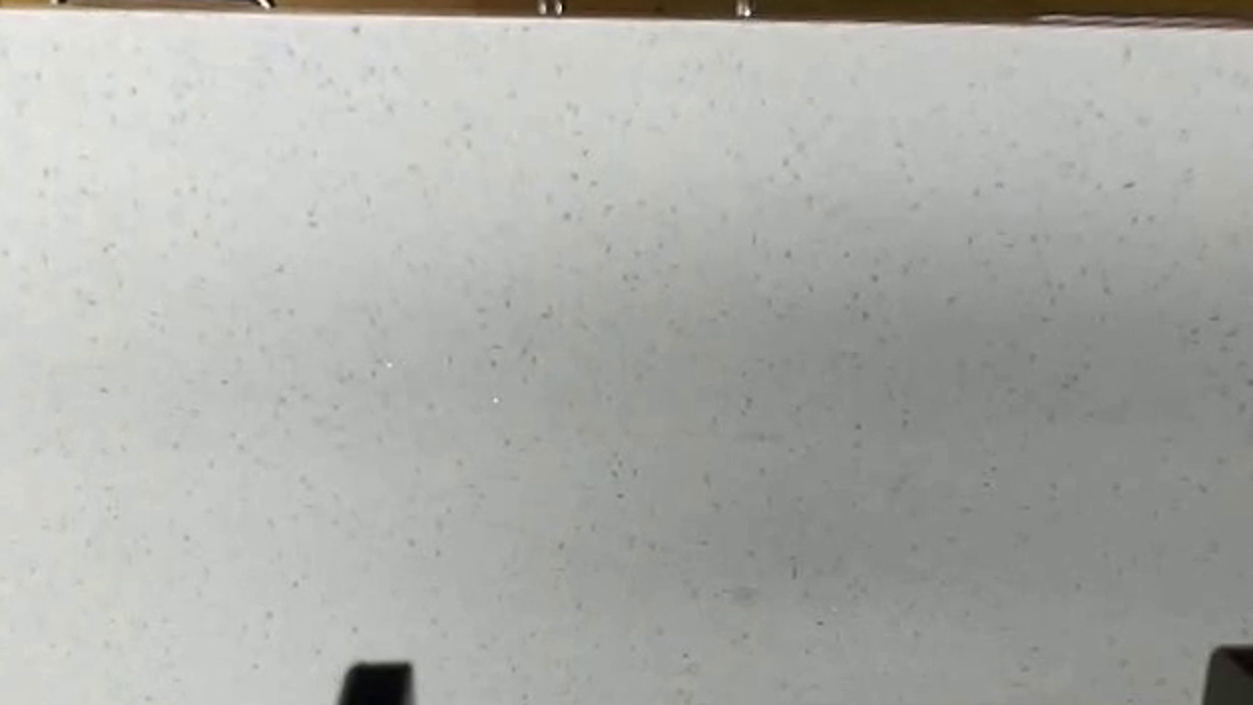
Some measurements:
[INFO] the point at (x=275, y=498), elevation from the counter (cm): 0
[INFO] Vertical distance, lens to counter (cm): 57
